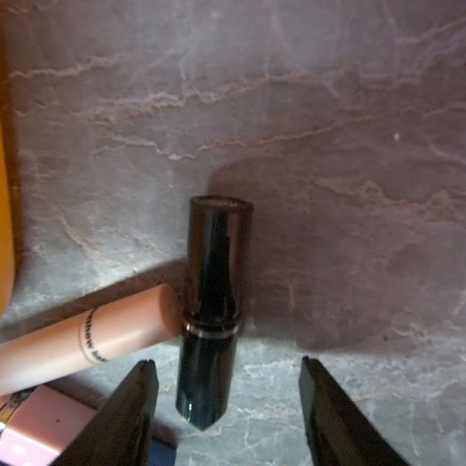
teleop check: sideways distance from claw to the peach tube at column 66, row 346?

0.057 metres left

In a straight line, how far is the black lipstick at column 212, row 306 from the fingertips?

0.030 metres

